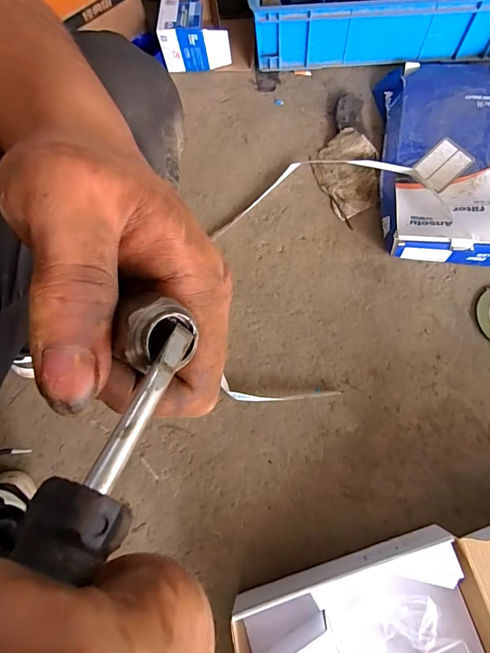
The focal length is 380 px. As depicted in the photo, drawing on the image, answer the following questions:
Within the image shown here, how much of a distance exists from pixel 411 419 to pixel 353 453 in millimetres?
100

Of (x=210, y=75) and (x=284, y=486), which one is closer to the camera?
(x=284, y=486)

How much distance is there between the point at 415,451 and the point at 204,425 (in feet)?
1.00

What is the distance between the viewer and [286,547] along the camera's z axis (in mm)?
543

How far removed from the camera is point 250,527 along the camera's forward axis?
0.55 metres

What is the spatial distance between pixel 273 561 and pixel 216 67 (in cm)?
86.2

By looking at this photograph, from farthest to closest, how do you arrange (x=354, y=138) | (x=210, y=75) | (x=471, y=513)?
(x=210, y=75)
(x=354, y=138)
(x=471, y=513)

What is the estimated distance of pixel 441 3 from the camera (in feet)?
1.94

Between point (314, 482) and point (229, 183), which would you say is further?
point (229, 183)

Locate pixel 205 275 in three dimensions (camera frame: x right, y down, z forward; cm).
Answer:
(-1.2, -1.6, 12.0)

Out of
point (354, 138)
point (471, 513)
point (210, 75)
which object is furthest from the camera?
point (210, 75)

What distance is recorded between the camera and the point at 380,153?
664mm

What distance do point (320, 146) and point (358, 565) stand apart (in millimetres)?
653

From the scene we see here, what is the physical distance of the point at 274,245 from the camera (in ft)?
2.11

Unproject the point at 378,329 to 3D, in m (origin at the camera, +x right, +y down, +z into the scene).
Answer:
(0.211, 0.003, 0.595)

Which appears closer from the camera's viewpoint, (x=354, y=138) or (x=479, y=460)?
(x=479, y=460)

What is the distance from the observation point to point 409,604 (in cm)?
49.0

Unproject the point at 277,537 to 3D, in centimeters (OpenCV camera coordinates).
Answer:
(4.7, 28.3, 54.8)

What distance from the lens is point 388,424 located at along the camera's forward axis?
22.25 inches

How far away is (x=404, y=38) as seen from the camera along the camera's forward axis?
0.65 m

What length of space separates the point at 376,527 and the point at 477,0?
2.802ft

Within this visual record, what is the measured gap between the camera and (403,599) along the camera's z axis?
49.1cm

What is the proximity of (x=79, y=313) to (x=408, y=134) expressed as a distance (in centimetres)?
73.4
